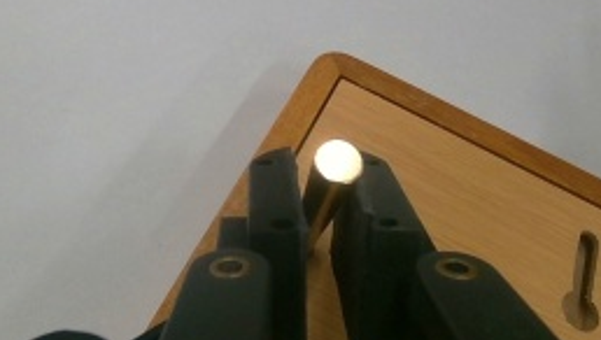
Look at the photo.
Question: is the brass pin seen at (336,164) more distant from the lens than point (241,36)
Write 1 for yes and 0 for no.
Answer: 0

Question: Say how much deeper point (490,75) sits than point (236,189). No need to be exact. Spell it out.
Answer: Five centimetres.

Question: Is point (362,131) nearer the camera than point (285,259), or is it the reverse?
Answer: Point (285,259).

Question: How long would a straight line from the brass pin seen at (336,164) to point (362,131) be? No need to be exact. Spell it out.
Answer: Four centimetres.

